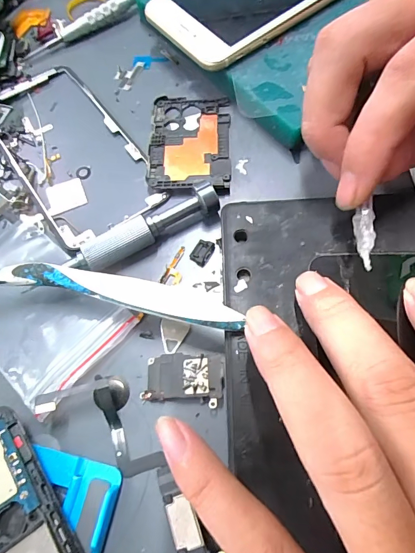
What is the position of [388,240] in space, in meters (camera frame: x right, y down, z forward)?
(0.082, -0.016, 0.168)

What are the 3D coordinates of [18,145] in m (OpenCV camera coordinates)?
(-0.118, -0.082, 0.230)

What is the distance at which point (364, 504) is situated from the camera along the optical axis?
86 millimetres

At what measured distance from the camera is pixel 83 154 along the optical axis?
0.732 ft

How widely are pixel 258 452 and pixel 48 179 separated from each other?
0.18 metres

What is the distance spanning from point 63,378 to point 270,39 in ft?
0.73

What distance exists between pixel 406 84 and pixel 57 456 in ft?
0.65

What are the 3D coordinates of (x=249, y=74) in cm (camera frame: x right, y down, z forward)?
(2.5, -11.9, 21.7)

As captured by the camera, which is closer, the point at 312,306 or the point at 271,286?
the point at 312,306

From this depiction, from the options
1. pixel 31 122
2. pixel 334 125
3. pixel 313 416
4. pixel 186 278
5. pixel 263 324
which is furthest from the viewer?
pixel 31 122

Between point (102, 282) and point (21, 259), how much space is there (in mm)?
63

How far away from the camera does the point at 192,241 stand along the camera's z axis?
19.5 centimetres

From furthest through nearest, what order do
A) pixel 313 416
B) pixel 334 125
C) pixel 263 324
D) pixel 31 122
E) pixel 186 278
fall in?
pixel 31 122 → pixel 186 278 → pixel 334 125 → pixel 263 324 → pixel 313 416

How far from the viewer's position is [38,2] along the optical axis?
0.29m

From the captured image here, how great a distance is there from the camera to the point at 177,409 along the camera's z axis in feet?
0.53

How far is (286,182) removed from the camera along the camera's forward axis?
0.679 feet

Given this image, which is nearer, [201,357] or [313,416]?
[313,416]

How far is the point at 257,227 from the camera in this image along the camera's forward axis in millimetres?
177

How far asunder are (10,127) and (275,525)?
25.6 centimetres

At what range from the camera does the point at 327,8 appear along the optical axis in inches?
9.22

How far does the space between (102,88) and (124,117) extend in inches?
1.28

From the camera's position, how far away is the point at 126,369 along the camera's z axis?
0.17 m

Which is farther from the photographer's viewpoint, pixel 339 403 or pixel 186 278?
pixel 186 278
